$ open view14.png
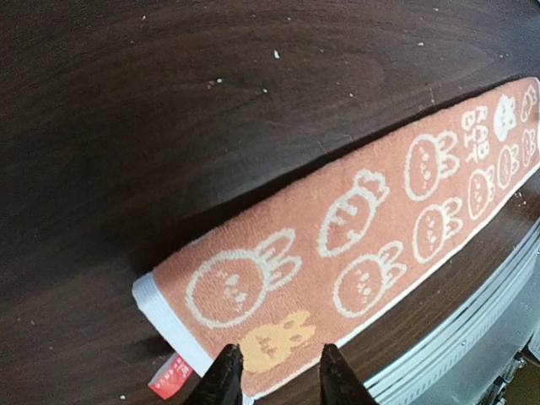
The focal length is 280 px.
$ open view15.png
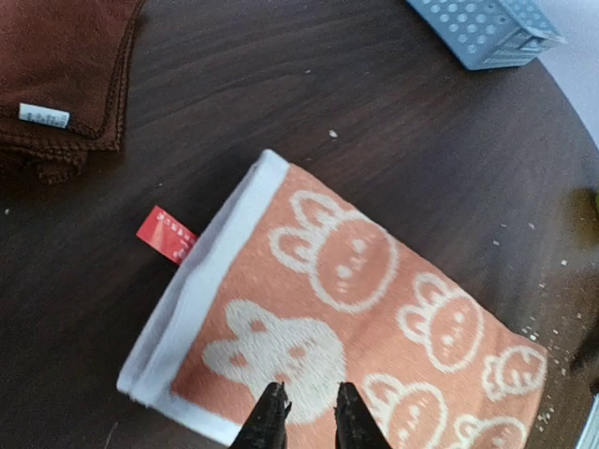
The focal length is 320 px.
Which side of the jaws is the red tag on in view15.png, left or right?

left

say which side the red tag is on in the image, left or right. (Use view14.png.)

left

